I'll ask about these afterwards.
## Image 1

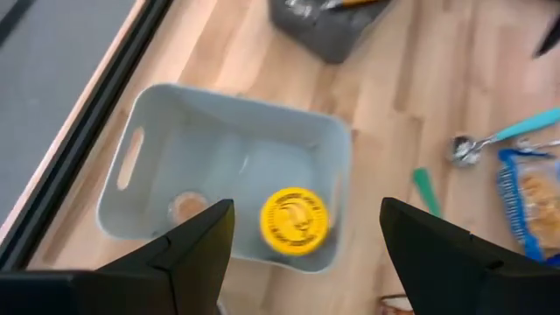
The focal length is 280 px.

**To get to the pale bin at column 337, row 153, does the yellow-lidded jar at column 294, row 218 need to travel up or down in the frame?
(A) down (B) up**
B

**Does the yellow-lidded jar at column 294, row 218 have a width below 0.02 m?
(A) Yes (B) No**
B

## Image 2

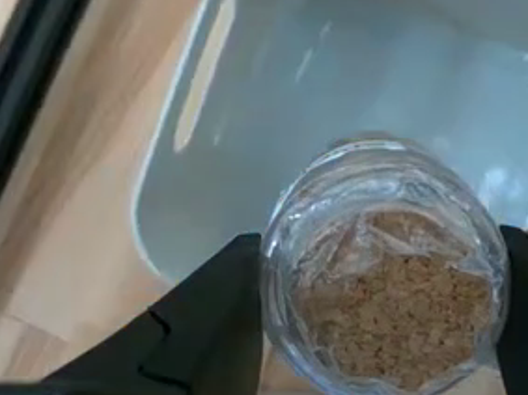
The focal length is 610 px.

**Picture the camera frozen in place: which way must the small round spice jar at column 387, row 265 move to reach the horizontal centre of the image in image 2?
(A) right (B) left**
B

